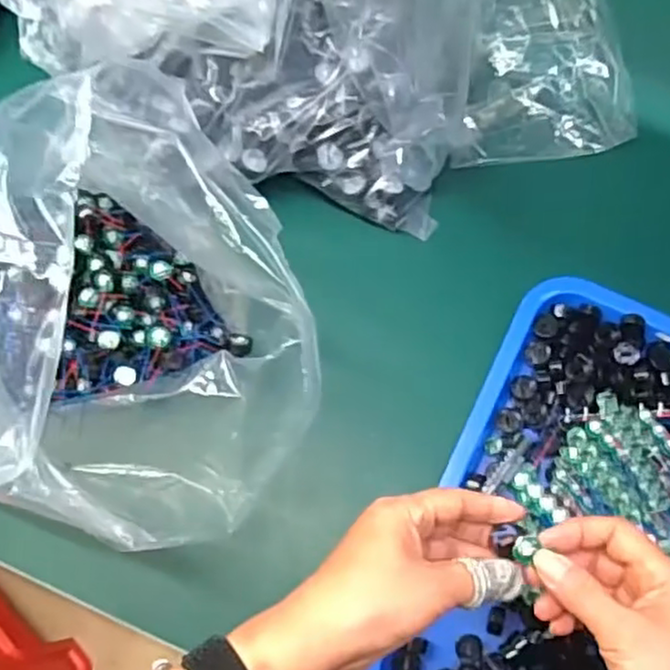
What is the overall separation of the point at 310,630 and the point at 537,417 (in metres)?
0.32

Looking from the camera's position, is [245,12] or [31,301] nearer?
[31,301]

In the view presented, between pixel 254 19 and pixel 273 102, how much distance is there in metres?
0.06

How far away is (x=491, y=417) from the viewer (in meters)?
0.55

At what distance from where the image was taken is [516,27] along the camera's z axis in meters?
0.66

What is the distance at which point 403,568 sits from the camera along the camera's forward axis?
1.080ft

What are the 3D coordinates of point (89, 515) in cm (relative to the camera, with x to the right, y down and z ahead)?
(-15.8, 11.8, 46.5)

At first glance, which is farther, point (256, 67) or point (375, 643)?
point (256, 67)

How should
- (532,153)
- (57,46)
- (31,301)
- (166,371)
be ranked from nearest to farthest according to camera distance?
(31,301)
(57,46)
(166,371)
(532,153)

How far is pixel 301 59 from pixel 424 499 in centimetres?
36.8

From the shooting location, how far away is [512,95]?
66.5 centimetres

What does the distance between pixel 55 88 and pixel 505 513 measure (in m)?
0.38

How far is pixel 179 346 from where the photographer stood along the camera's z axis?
56.7 cm

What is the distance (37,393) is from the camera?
41.9cm

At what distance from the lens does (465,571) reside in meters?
0.34

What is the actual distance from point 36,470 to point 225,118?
301mm

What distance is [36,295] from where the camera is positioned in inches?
16.48

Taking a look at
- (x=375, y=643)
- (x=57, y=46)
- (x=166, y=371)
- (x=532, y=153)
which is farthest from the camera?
(x=532, y=153)

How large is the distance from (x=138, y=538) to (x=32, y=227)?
8.06 inches

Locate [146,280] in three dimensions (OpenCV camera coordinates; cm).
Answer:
(-14.7, -4.1, 57.9)

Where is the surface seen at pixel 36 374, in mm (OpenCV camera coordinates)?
(-170, 24, 420)

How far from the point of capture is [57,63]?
1.634ft

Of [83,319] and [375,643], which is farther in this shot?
[83,319]
